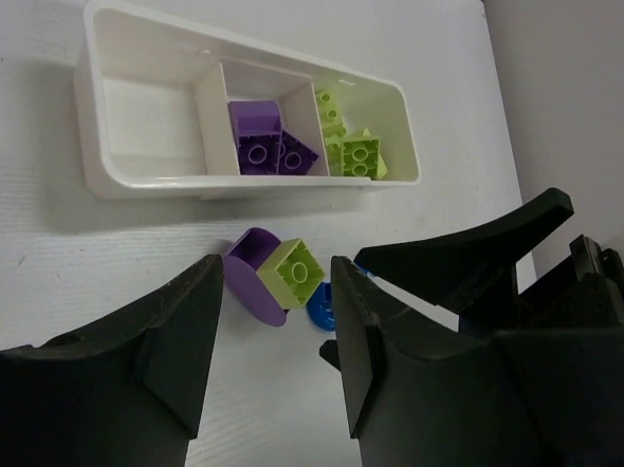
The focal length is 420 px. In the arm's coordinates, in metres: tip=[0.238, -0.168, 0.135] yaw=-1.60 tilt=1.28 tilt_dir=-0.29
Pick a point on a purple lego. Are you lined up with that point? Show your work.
Purple lego: at (257, 244)
Where the gripper would land if lowered straight down: (139, 296)
Gap right in the picture ≈ 0.067 m
Gap up in the picture ≈ 0.038 m
Picture right, in the arm's axes = (cos(yaw), sin(yaw)) = (cos(-1.60), sin(-1.60)) = (-0.029, -1.000)
Picture up, in the arm's axes = (-sin(yaw), cos(yaw)) = (1.000, -0.029)
Move = gap right × picture right + gap up × picture up = 0.067 × (-0.029, -1.000) + 0.038 × (1.000, -0.029) = (0.036, -0.068) m
New position = tip + move = (0.238, -0.168) + (0.036, -0.068) = (0.274, -0.236) m
Distance to move = √(0.036² + (-0.068)²) = 0.077 m
Lined up (within 0.02 m)? 0.077 ≥ 0.02, so no
